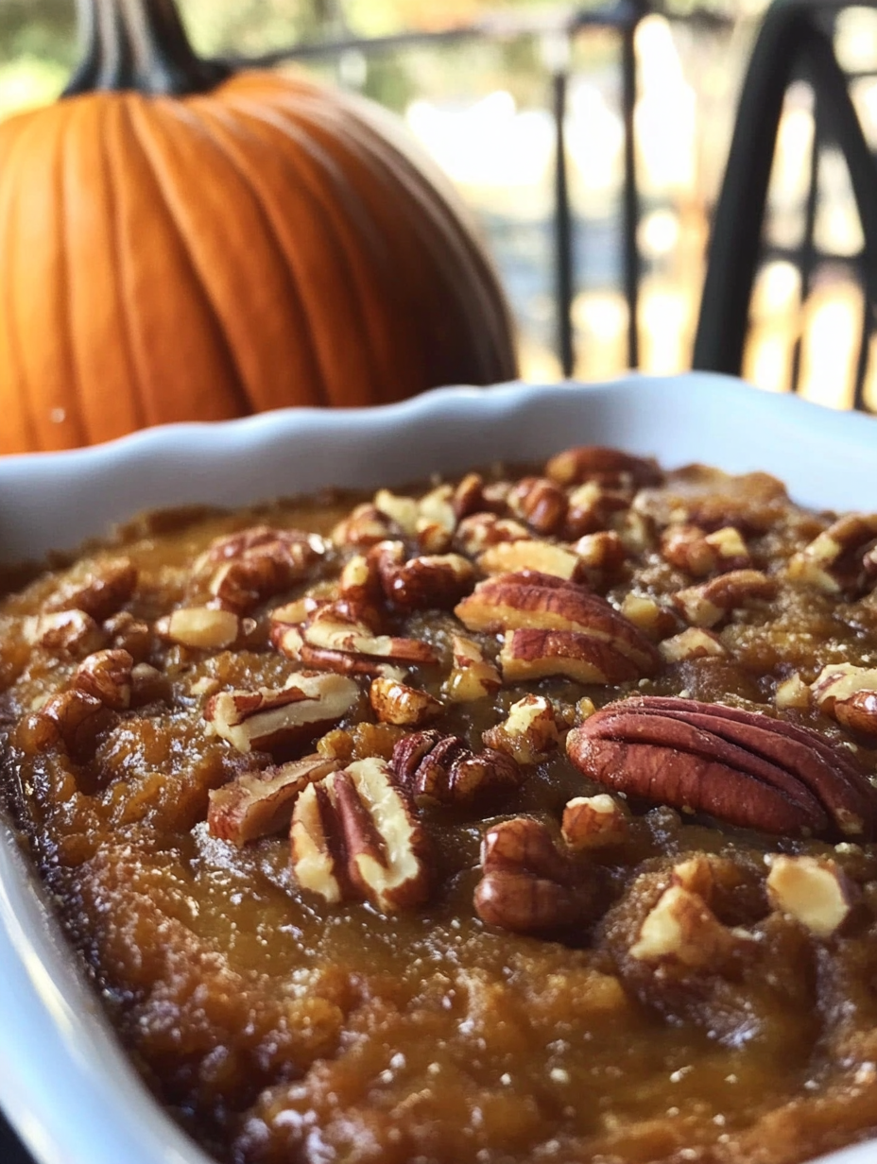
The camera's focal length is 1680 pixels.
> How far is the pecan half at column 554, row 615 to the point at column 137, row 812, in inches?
~2.4 in
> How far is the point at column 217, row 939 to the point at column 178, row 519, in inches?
~4.1 in
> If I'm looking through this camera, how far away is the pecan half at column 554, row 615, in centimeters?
~22.8 cm
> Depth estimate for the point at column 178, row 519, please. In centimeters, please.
~28.1 cm
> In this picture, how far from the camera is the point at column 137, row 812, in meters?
~0.208 m
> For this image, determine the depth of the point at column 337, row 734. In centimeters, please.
~21.4 cm
